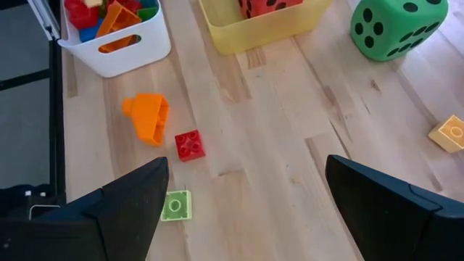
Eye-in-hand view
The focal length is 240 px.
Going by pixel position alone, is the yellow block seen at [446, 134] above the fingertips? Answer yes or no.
Yes
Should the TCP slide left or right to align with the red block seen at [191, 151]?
Left
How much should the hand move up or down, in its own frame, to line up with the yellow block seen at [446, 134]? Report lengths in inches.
Down: 1.9 in
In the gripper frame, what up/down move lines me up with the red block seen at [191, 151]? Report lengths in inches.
Down: 2.9 in
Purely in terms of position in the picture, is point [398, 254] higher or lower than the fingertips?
Lower
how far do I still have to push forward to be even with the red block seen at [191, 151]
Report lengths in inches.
6.7 in
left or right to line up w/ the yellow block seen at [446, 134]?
Right
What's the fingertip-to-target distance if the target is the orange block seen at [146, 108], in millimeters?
236 mm
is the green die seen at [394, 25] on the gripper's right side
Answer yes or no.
Yes
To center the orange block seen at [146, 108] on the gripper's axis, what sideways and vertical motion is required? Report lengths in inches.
Left: 4.8 in and down: 1.1 in
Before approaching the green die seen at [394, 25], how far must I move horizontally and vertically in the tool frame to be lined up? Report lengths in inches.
Right: 7.5 in and up: 2.9 in
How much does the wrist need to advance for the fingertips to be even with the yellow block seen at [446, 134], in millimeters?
164 mm
